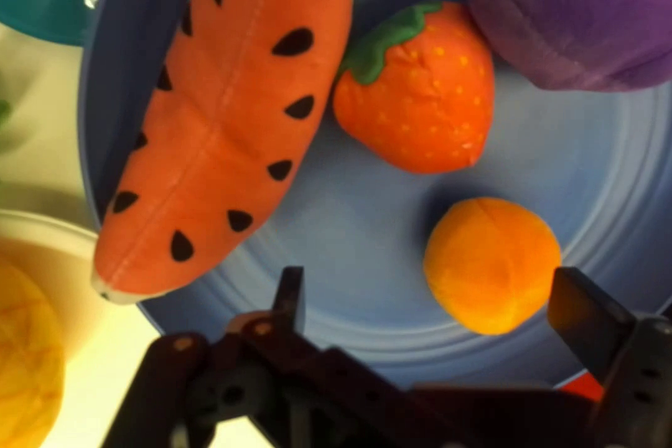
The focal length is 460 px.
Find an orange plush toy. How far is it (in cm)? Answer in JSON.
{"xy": [256, 51], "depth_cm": 12.4}
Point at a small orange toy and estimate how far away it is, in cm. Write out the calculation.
Pixel: (491, 257)
Opposite edges: (467, 327), (512, 203)
Apparent span = sqrt((512 - 467)**2 + (327 - 203)**2) = 132 px
True span ~ 5.5 cm
Depth = focal length * true span / apparent span = 460 * 5.5 / 132 = 19.2 cm
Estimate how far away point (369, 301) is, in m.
0.229
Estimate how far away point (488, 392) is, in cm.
9.5
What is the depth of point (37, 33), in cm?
15.9
